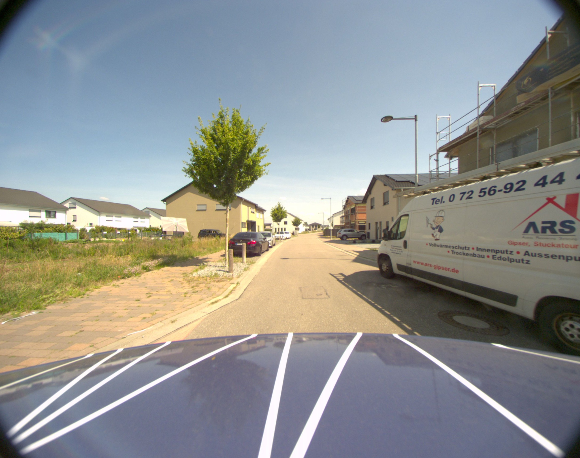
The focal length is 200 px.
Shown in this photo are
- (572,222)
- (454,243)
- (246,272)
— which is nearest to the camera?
(572,222)

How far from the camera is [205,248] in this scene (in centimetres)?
1404

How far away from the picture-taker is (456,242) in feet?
12.5

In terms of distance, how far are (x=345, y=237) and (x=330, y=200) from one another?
20.7ft

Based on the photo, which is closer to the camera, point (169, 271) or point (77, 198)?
point (169, 271)

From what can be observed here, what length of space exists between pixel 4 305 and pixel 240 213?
26.0 metres

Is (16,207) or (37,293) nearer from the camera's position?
(37,293)

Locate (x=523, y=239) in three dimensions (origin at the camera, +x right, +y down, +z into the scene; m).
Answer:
(3.18, 0.12, 2.79)

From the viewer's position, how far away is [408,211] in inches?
209

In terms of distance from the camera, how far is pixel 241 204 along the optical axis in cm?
2986

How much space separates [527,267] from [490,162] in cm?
1025

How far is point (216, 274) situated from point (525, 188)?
25.0 ft

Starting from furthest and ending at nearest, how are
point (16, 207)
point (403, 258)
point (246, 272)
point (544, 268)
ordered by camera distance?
point (16, 207)
point (246, 272)
point (403, 258)
point (544, 268)

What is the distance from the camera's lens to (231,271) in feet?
23.4

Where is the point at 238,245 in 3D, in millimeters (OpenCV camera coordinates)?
(-2918, 801, 11378)

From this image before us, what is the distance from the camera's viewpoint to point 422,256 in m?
4.62

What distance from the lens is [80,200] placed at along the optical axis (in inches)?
1805

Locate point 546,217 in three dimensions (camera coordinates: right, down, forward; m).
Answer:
(3.23, -0.17, 2.57)

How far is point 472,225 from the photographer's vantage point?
3.53 m

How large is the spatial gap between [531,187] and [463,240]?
46.7 inches

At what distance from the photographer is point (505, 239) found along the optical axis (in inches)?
119

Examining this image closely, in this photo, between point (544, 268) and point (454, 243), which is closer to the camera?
point (544, 268)

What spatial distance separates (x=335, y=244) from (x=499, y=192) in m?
19.7
